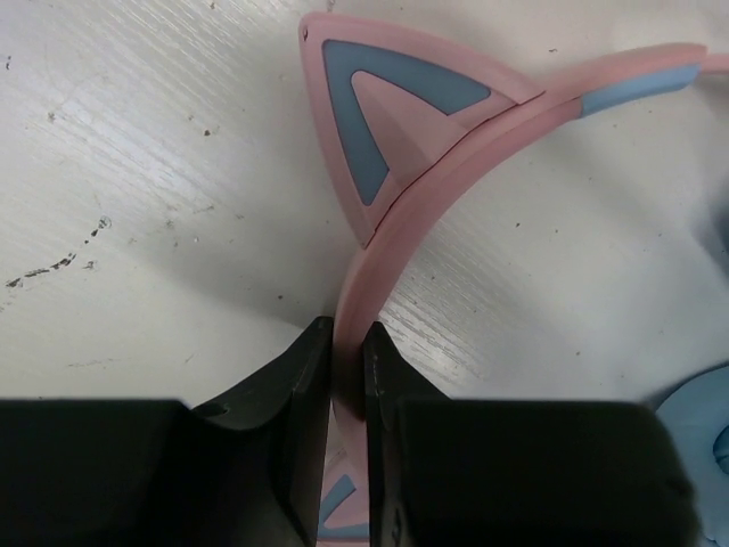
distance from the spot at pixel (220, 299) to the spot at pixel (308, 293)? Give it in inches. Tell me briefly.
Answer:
Somewhere around 1.1 in.
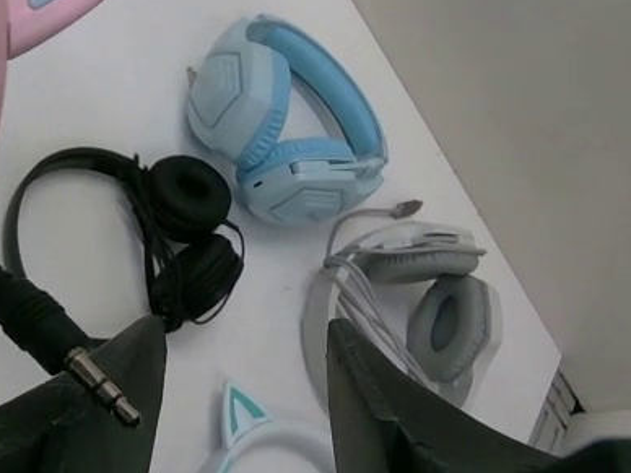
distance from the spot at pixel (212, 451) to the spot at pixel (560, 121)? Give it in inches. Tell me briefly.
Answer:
Somewhere around 21.0 in.
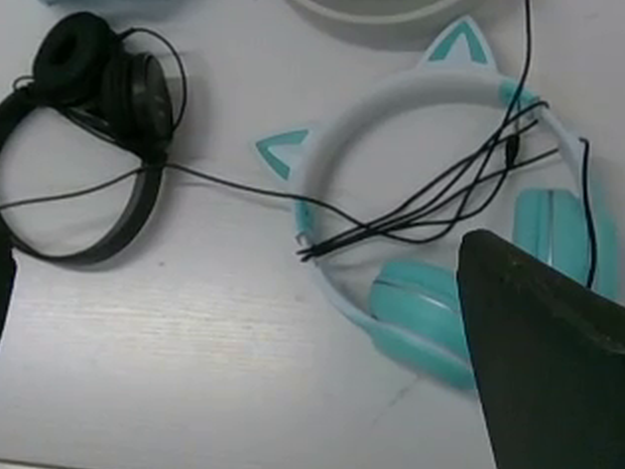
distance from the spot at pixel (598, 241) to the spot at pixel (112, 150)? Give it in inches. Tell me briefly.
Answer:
Somewhere around 13.1 in.
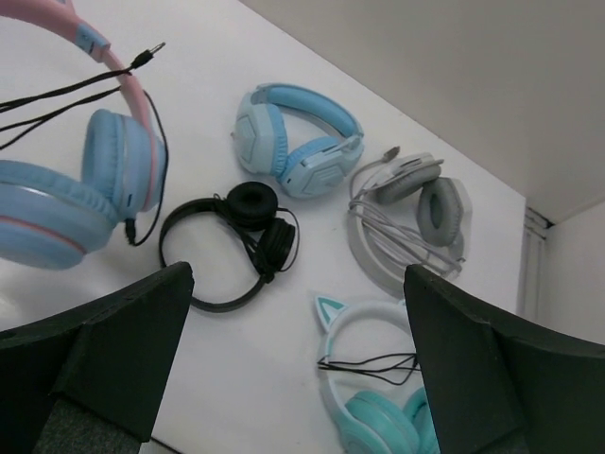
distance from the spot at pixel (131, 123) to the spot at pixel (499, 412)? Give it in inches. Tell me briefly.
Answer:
Somewhere around 11.9 in.
